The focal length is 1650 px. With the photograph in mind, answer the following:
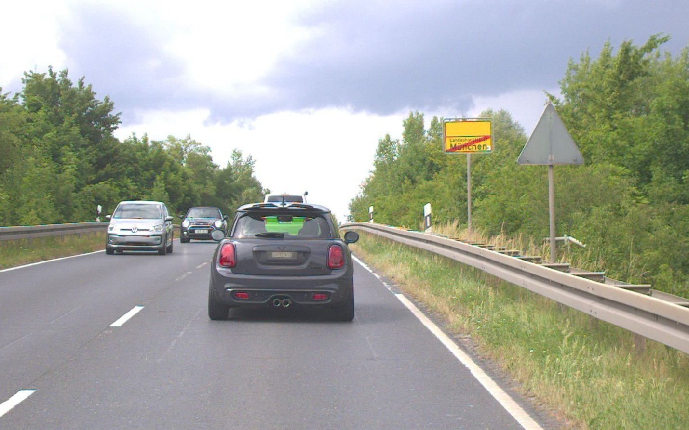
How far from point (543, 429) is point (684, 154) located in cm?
2498

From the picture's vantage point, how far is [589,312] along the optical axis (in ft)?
55.5

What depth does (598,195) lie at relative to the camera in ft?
89.2

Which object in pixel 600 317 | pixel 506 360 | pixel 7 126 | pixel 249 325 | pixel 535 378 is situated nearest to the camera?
pixel 535 378

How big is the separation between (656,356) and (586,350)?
31.4 inches

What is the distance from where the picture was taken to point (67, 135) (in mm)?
77528

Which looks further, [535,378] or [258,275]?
[258,275]

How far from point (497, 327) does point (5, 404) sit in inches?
265

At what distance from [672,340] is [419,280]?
16230 mm

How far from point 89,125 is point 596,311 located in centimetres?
6585

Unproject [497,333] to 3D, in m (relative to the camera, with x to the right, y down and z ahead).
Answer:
(1.56, 1.21, 16.91)

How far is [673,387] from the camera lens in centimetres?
1164

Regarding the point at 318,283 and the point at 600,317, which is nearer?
the point at 600,317

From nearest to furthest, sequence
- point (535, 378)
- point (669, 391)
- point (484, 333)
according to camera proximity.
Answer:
point (669, 391), point (535, 378), point (484, 333)

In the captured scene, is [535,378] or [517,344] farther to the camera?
[517,344]

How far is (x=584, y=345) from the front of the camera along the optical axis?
14.6 metres

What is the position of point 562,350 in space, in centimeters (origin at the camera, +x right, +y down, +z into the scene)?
(187, 115, 1418)

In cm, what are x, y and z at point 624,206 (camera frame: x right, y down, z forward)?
(459, -14, 2718)

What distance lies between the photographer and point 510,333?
628 inches

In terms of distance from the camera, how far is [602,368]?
13.0 meters

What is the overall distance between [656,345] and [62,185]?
173 ft

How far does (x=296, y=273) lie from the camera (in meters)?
18.8

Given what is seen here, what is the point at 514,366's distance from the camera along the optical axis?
1458 cm
